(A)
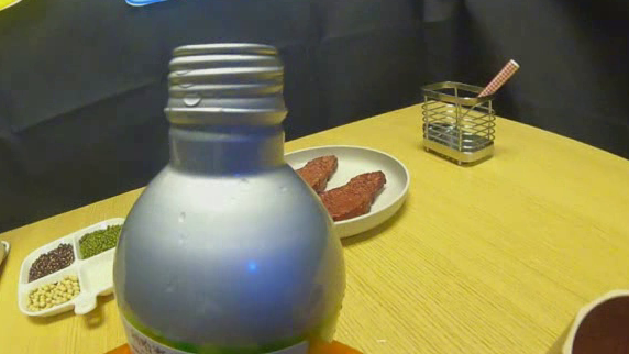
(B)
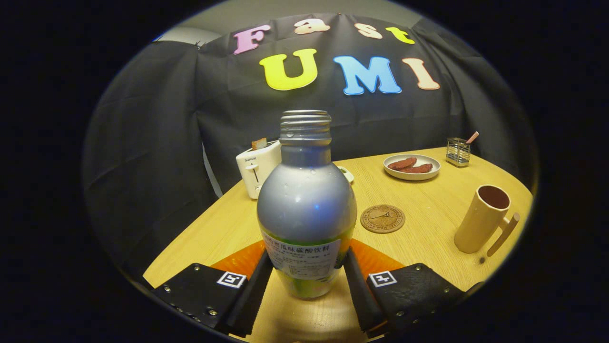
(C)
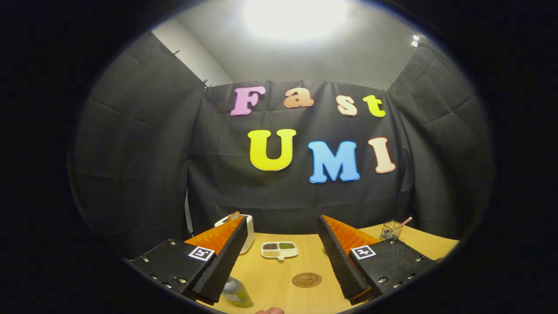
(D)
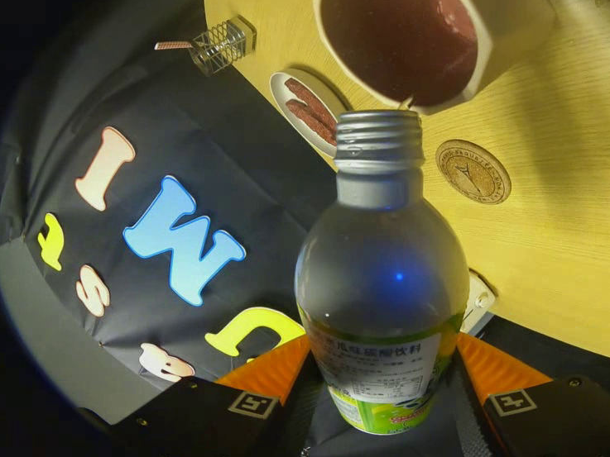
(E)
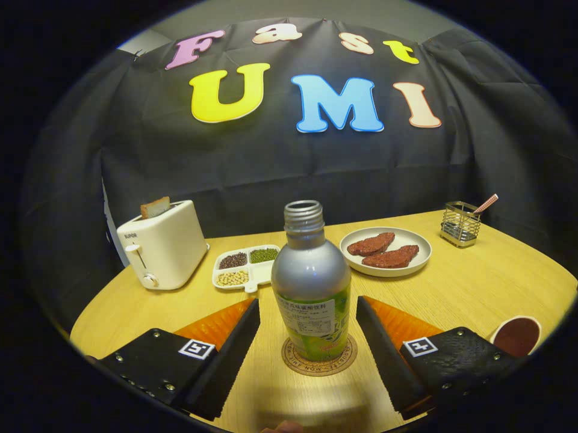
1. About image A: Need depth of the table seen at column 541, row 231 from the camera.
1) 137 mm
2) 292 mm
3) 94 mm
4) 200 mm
2) 292 mm
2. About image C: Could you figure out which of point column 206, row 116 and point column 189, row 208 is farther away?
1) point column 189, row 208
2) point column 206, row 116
2) point column 206, row 116
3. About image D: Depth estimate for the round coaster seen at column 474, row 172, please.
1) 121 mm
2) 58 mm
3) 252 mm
3) 252 mm
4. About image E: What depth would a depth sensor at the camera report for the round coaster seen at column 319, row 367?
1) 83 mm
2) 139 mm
2) 139 mm
